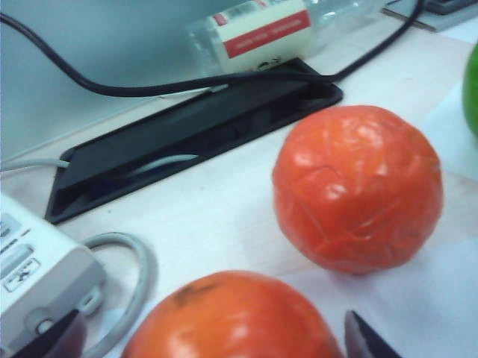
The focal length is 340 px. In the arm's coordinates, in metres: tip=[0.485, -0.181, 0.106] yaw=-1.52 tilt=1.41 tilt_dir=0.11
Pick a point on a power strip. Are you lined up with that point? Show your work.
Power strip: at (54, 277)
Going straight down, the gripper lands at: (212, 315)
Gap right in the image: about -0.101 m
Gap up in the image: about 0.052 m
Image right, in the arm's axes = (cos(yaw), sin(yaw)) = (cos(-1.52), sin(-1.52)) = (0.051, -0.999)
Image up, in the arm's axes = (-sin(yaw), cos(yaw)) = (0.999, 0.051)
Move = gap right * image right + gap up * image up = -0.101 * (0.051, -0.999) + 0.052 * (0.999, 0.051) = (0.047, 0.104) m
Target = tip + move = (0.485, -0.181) + (0.047, 0.104) = (0.532, -0.077) m
Length of the move = sqrt(0.047^2 + 0.104^2) = 0.114 m
Lined up (within 0.02 m)? 0.114 >= 0.02, so no
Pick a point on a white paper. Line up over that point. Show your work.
White paper: at (445, 128)
Going straight down, the gripper lands at: (212, 315)
Gap right in the image: about 0.122 m
Gap up in the image: about 0.144 m
Image right, in the arm's axes = (cos(yaw), sin(yaw)) = (cos(-1.52), sin(-1.52)) = (0.051, -0.999)
Image up, in the arm's axes = (-sin(yaw), cos(yaw)) = (0.999, 0.051)
Move = gap right * image right + gap up * image up = 0.122 * (0.051, -0.999) + 0.144 * (0.999, 0.051) = (0.150, -0.115) m
Target = tip + move = (0.485, -0.181) + (0.150, -0.115) = (0.635, -0.296) m
Length of the move = sqrt(0.150^2 + (-0.115)^2) = 0.189 m
Already lined up (within 0.02 m)? 0.189 >= 0.02, so no
